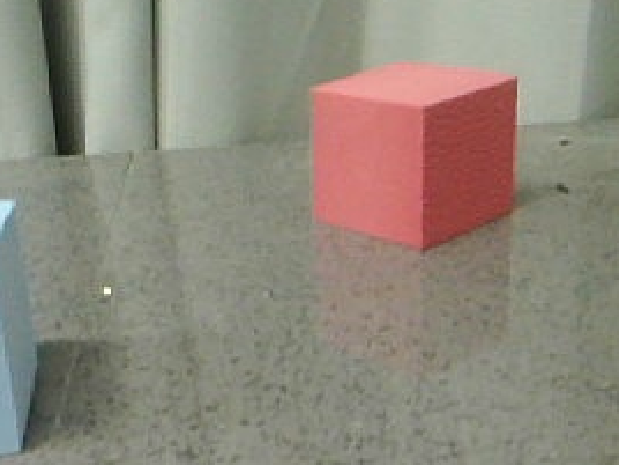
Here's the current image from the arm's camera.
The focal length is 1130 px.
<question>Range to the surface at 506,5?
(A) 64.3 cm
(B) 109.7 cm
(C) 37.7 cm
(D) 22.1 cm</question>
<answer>(A) 64.3 cm</answer>
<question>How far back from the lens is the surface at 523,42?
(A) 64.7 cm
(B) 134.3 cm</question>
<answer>(A) 64.7 cm</answer>
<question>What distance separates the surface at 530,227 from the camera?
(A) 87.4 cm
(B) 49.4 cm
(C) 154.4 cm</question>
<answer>(B) 49.4 cm</answer>
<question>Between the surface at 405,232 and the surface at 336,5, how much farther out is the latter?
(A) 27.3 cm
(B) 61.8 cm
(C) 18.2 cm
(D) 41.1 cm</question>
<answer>(C) 18.2 cm</answer>
